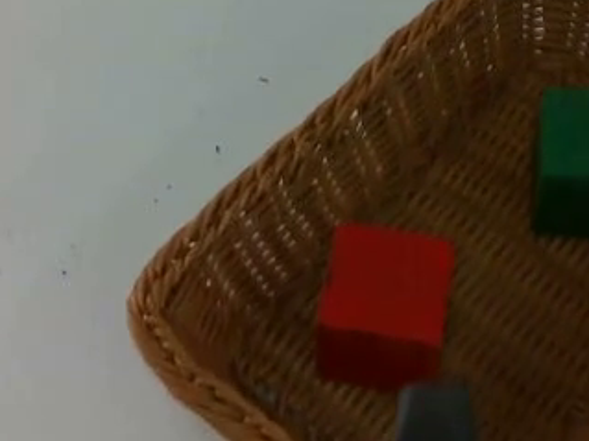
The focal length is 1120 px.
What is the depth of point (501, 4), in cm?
55.3
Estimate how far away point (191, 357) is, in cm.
42.4
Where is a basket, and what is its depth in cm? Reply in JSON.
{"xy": [584, 345], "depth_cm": 48.6}
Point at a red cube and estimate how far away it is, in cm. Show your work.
Position in the image: (384, 299)
Edges: (372, 386), (393, 229)
Size in the image = √((393 - 372)² + (386 - 229)²) = 158 px
Physical size ≈ 6.6 cm
Depth = focal length × physical size / size in the image = 1120 × 6.6 / 158 = 46.8 cm
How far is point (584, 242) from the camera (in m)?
0.517
